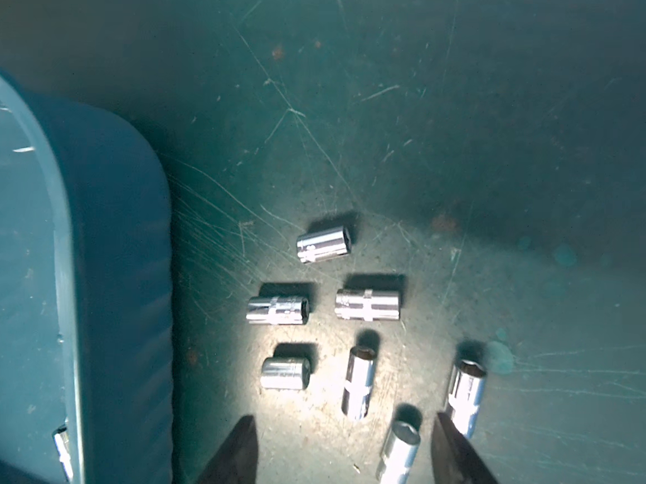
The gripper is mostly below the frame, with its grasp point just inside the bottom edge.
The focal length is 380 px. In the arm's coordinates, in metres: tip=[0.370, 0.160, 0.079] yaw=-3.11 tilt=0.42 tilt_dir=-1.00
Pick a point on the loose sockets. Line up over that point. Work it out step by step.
Loose sockets: at (367, 305)
Going straight down, the gripper lands at: (370, 351)
Offset right in the image ≈ -0.001 m
Offset up in the image ≈ 0.019 m
Image right, in the arm's axes = (cos(yaw), sin(yaw)) = (cos(-3.11), sin(-3.11)) = (-1.000, -0.032)
Image up, in the arm's axes = (-sin(yaw), cos(yaw)) = (0.032, -1.000)
Move = offset right · image right + offset up · image up = -0.001 · (-1.000, -0.032) + 0.019 · (0.032, -1.000) = (0.002, -0.019) m
Target = tip + move = (0.370, 0.160) + (0.002, -0.019) = (0.372, 0.141) m
Length of the move = √(0.002² + (-0.019)²) = 0.019 m
Lined up before moving (within 0.02 m)? 0.019 < 0.02, so yes
